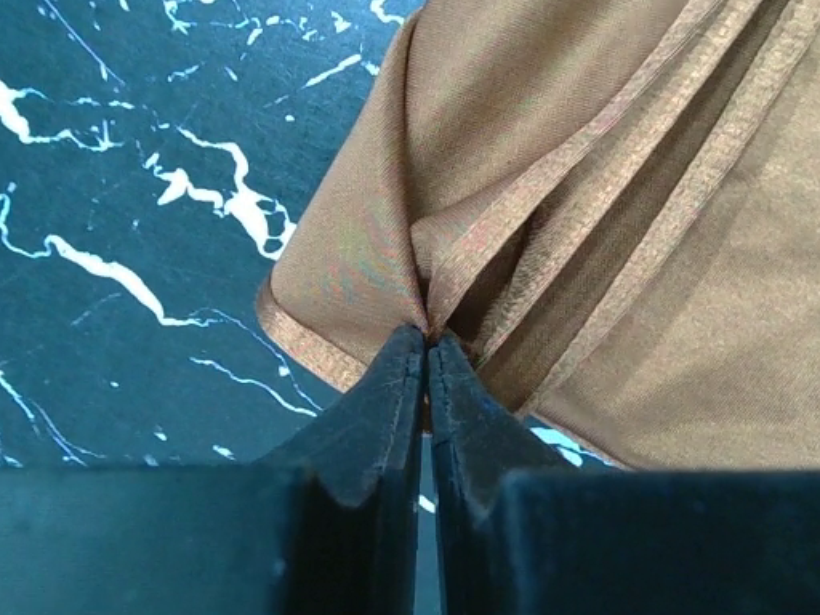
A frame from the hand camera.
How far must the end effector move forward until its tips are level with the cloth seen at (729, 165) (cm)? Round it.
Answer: 3
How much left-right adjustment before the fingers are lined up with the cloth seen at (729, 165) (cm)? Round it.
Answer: right: 7
